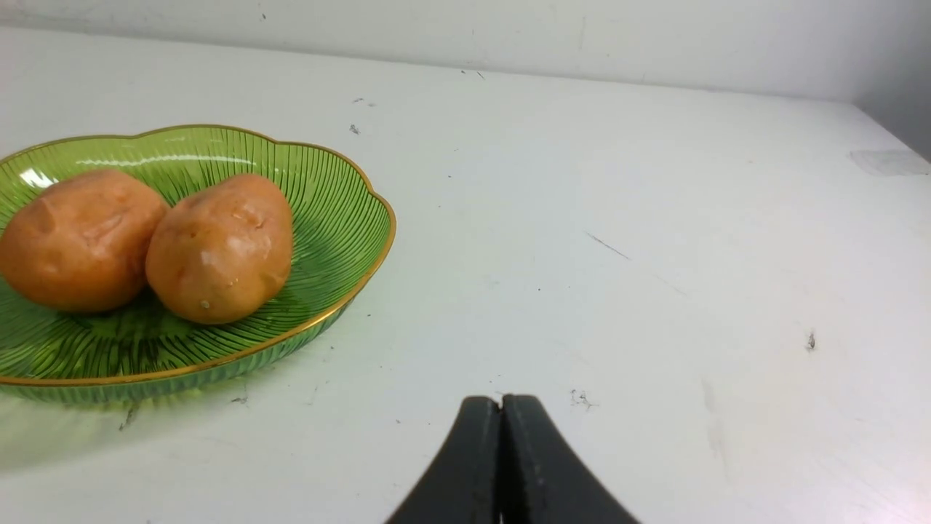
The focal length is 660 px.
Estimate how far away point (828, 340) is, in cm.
39.2
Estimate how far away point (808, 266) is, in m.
0.461
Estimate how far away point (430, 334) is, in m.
0.356
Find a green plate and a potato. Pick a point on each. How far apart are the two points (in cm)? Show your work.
Green plate: at (131, 354), depth ≈ 31.9 cm
Potato: at (76, 237), depth ≈ 29.8 cm
Offset across the image ≈ 5.7 cm
Depth offset = 31.9 − 29.8 = 2.1 cm
Straight-line distance = √(offset across the image² + depth offset²) = √(5.7² + 2.1²) = 6.1 cm
